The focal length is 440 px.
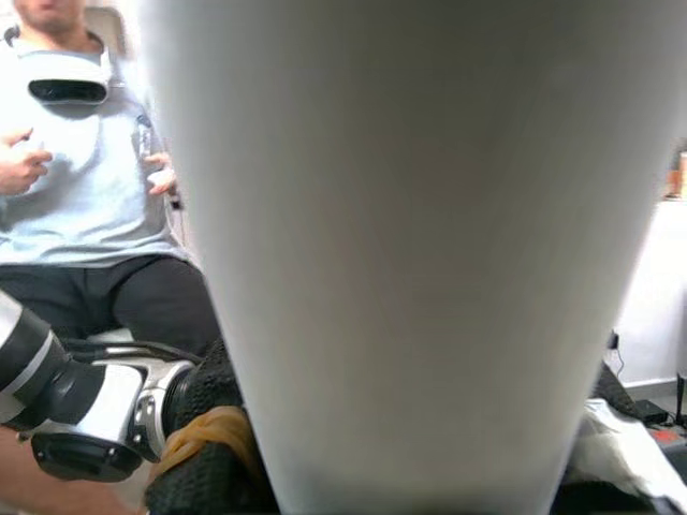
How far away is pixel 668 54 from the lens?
0.115 feet

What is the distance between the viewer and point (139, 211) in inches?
37.60

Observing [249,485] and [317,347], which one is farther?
[249,485]

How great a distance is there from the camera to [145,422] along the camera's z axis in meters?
0.27

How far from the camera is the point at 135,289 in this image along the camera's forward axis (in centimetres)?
90.1

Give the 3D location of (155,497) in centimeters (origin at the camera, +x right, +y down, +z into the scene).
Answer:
(-2.8, 3.7, 6.4)

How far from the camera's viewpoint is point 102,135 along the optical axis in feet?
3.06

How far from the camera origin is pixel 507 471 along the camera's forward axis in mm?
61

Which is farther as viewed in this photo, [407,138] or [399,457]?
[399,457]

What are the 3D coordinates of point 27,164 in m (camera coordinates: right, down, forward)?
(-0.615, -0.168, 0.836)

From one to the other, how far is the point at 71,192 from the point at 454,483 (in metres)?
1.07

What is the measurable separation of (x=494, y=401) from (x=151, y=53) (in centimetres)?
5.7

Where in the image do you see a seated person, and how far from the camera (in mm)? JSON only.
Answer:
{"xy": [90, 204], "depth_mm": 937}

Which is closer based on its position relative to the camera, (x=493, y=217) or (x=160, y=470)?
(x=493, y=217)

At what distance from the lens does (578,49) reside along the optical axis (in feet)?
0.12

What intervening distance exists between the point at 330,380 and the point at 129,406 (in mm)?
274

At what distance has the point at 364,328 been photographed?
47 millimetres

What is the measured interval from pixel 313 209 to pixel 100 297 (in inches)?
40.75
